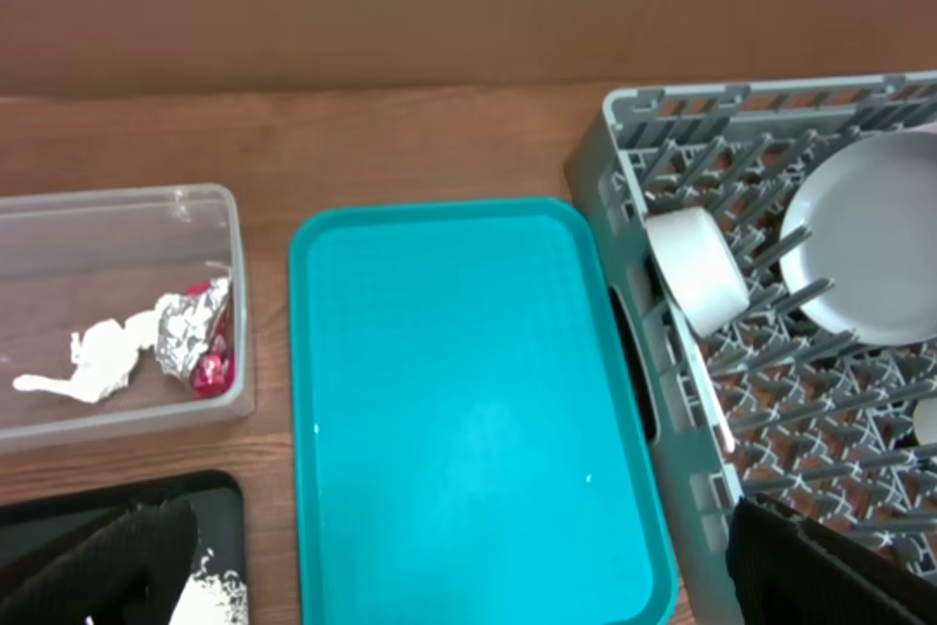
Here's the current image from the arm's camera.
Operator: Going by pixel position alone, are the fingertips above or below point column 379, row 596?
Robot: Above
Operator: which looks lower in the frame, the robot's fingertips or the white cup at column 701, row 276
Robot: The robot's fingertips
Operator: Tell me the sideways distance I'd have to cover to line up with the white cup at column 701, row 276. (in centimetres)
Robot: Right: 19.1 cm
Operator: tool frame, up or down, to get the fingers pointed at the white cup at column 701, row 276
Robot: Down
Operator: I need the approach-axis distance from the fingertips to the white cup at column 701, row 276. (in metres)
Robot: Approx. 0.347 m
